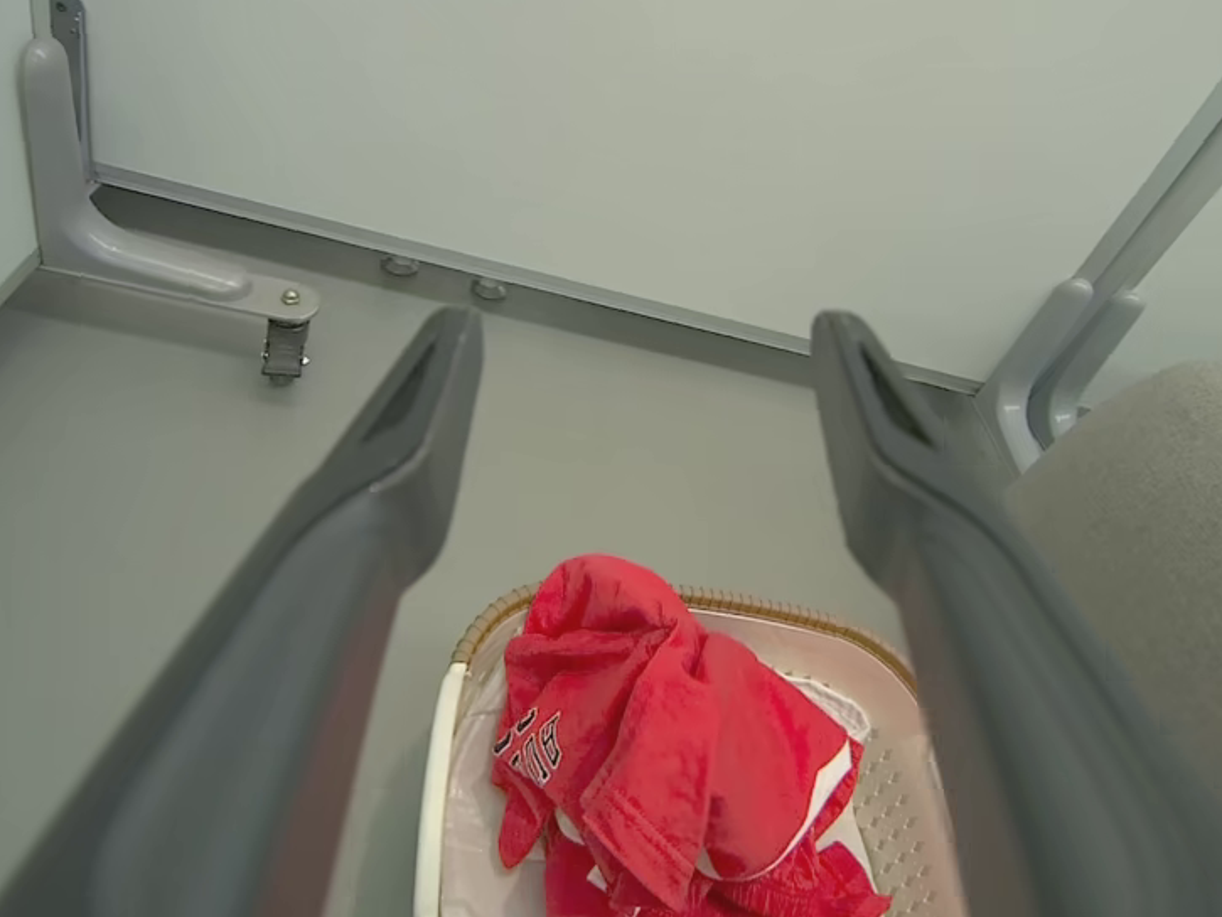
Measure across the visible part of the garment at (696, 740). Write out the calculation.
Physical size ≈ 21.3 cm
Opposite edges: (496, 740), (853, 740)
Size in the image = 853 − 496 = 357 px
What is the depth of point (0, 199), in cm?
58.7
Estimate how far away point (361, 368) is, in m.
0.794
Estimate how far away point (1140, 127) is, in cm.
76.9
